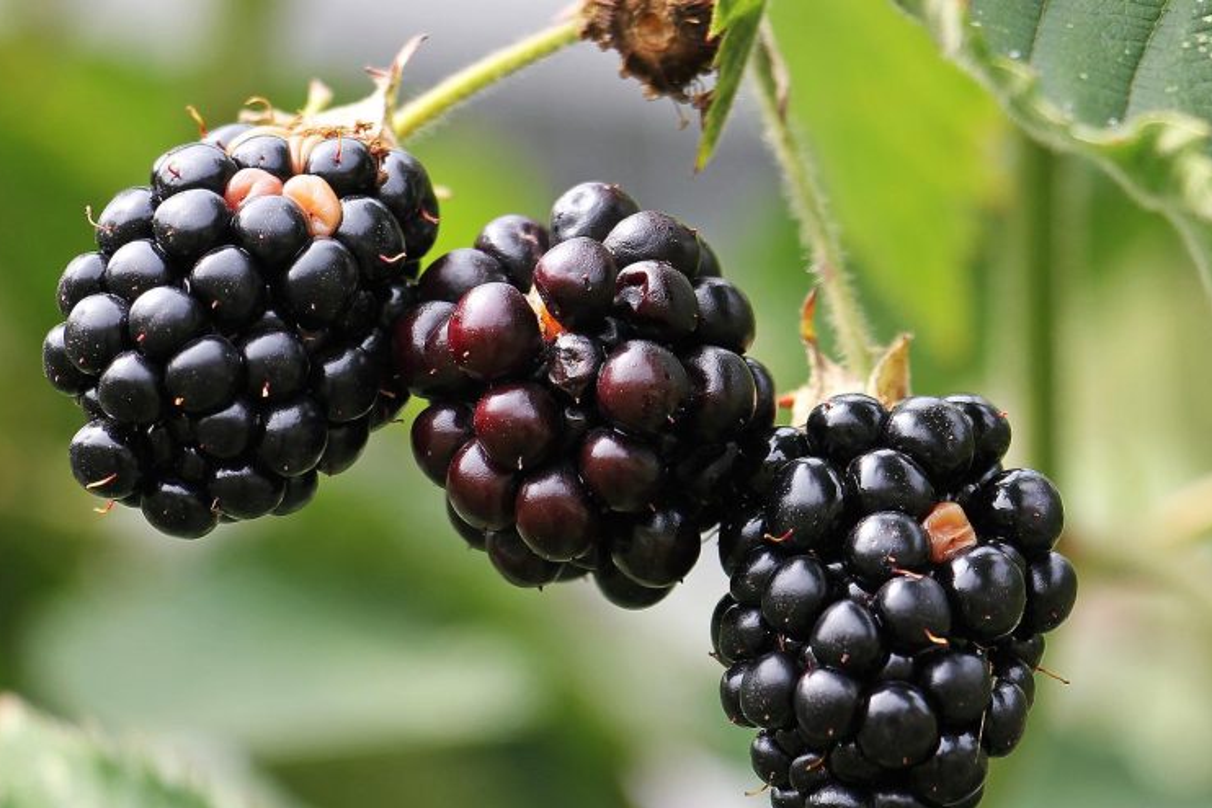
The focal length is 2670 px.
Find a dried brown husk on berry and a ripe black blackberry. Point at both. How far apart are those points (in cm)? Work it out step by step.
Dried brown husk on berry: pixel (334, 118), depth ≈ 14.6 cm
Ripe black blackberry: pixel (242, 315), depth ≈ 13.3 cm
Offset across the image ≈ 1.2 cm
Depth offset = 14.6 − 13.3 = 1.3 cm
Total distance = √(offset across the image² + depth offset²) = √(1.2² + 1.3²) = 1.8 cm
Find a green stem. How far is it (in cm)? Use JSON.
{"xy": [810, 208], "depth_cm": 14.6}
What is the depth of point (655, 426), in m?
0.130
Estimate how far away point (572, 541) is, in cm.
13.1
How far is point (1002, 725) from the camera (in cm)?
12.9
